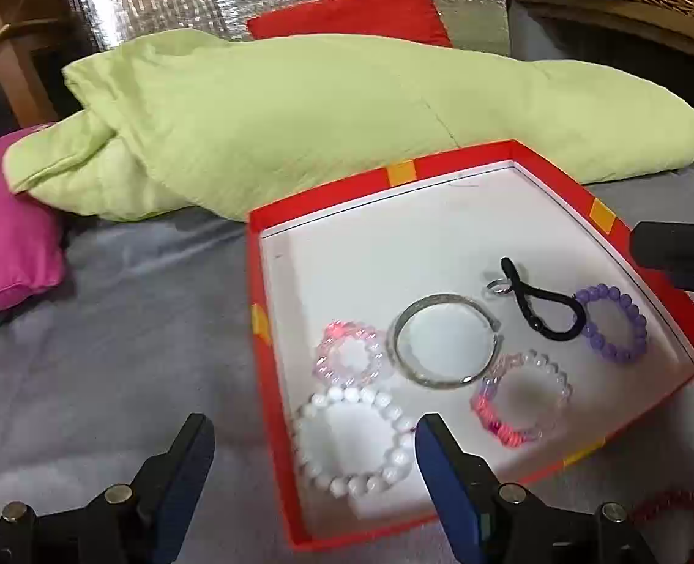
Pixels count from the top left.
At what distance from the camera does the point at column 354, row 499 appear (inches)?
6.3 in

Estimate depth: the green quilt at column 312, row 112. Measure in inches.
11.5 in

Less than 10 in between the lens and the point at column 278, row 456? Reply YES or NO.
YES

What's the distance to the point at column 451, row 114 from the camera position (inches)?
12.3 in

